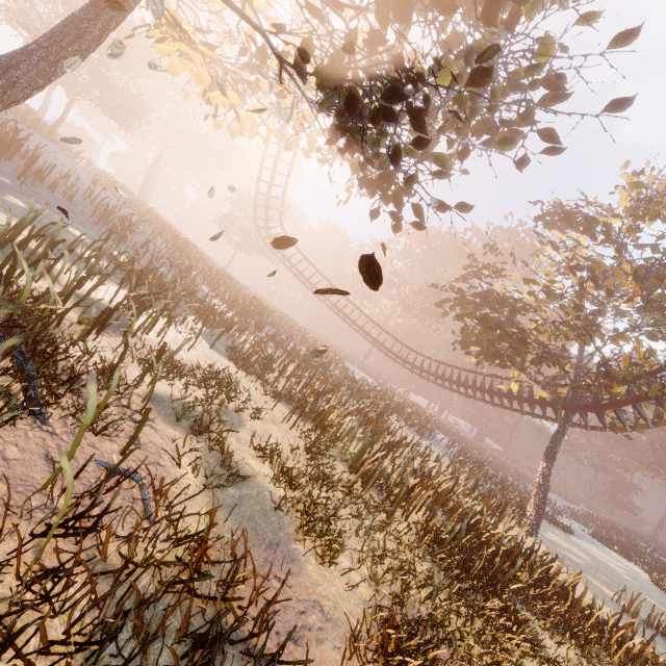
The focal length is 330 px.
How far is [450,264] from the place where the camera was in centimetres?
5188

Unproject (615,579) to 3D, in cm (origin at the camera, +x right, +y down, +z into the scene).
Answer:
(1625, 1416, 1916)

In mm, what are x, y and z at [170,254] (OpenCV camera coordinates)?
(-9155, -4416, 18719)

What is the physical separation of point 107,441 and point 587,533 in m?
41.6

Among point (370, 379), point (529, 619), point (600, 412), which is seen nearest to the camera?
point (529, 619)

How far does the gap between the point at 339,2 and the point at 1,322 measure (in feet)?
19.8

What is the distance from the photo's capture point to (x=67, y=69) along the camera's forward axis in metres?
3.57

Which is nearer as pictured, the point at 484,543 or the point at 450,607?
the point at 450,607

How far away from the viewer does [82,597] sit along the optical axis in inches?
85.7

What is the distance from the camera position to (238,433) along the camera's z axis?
6.57 metres

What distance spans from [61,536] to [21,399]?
1979 mm

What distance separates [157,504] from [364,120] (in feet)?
22.5

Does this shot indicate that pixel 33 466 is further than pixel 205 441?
No

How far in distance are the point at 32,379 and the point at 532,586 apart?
41.2ft

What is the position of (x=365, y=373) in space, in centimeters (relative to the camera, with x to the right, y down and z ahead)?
(472, 578, 4800)

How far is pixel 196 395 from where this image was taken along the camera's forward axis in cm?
675

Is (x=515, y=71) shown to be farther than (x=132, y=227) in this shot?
No

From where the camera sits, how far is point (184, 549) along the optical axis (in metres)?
3.01

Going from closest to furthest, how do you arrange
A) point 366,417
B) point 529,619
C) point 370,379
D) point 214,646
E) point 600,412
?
point 214,646 → point 529,619 → point 366,417 → point 600,412 → point 370,379

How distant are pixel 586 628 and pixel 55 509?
512 inches

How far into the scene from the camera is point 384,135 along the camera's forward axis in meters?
6.14

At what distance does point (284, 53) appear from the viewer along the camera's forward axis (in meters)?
8.84

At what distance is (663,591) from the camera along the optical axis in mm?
21969
